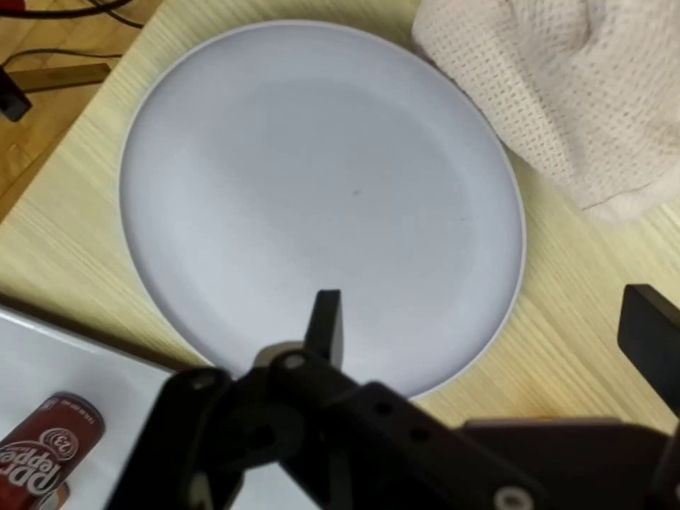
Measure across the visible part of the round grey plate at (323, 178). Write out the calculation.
Real size ~ 26.3 cm
Edge pixels: (118, 177), (526, 232)
Size in the image = sqrt((526 - 118)**2 + (232 - 177)**2) = 412 px
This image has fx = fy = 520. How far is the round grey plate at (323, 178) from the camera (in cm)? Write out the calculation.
Distance from the camera = focal length * real size / size in the image = 520 * 26.3 / 412 = 33.2 cm
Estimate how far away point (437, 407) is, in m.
0.379
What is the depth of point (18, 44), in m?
1.072
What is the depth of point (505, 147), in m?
0.293
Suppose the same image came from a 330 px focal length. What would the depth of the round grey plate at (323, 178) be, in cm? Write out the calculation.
Distance from the camera = focal length * real size / size in the image = 330 * 26.3 / 412 = 21.1 cm
